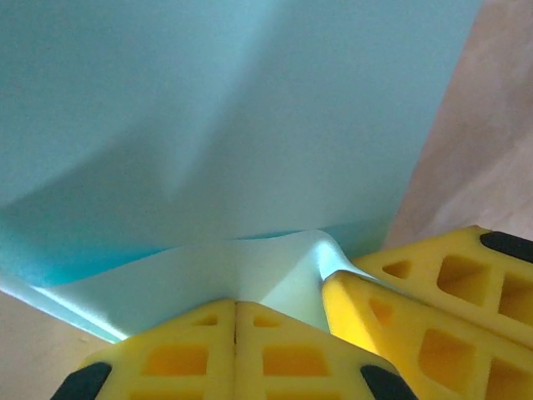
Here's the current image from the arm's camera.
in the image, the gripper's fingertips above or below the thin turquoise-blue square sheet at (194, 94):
below
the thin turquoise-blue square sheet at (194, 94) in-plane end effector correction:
7 mm to the left, then 55 mm up
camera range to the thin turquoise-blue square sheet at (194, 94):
65 mm
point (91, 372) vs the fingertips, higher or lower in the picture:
lower
